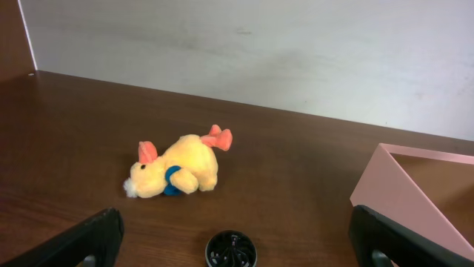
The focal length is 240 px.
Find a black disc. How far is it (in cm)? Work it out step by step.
Pixel: (231, 251)
Edge pixels: (206, 248), (255, 248)
Size in pixels = 255 - 206 = 49 px
True size: about 5.0 cm
Depth = focal length * true size / size in pixels = 240 * 5.0 / 49 = 24.5 cm
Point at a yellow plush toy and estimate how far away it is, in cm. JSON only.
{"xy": [172, 173], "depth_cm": 30.0}
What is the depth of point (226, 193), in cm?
33.9
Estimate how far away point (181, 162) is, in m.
0.31
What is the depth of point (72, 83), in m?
0.57
